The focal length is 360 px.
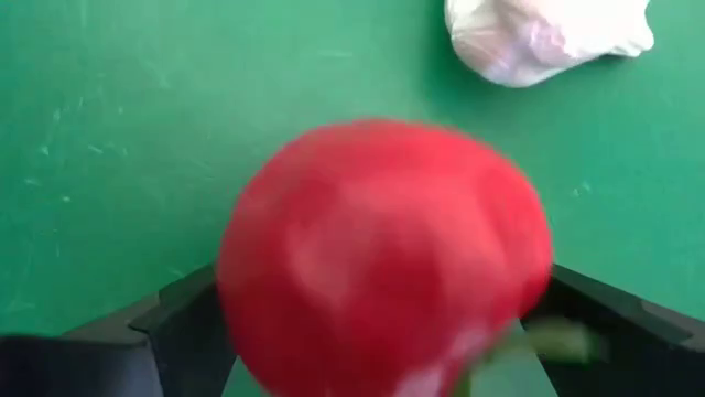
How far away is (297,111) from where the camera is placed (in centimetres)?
11.5

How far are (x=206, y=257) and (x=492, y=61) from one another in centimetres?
10.3

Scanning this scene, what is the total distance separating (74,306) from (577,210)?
16.7 centimetres

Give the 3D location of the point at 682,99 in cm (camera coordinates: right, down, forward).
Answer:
(11.6, -3.6, 12.5)

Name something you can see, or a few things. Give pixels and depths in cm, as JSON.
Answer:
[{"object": "white garlic bulb", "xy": [546, 40], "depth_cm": 8.2}, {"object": "round red fruit", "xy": [384, 243], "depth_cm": 6.6}]

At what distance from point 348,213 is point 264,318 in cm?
2.6

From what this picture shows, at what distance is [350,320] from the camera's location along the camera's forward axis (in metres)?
0.066

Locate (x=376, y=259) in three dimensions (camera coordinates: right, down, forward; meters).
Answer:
(0.004, 0.011, 0.066)

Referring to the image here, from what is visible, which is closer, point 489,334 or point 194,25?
point 489,334

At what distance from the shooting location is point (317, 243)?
0.067m

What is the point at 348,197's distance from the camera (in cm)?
6.7

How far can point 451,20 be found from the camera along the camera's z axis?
0.102m

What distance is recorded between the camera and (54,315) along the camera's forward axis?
109 millimetres

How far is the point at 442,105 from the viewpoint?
11.9 cm

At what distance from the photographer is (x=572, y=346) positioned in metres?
0.079

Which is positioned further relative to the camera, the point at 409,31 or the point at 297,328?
the point at 409,31

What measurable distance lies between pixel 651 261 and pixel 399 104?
104 millimetres
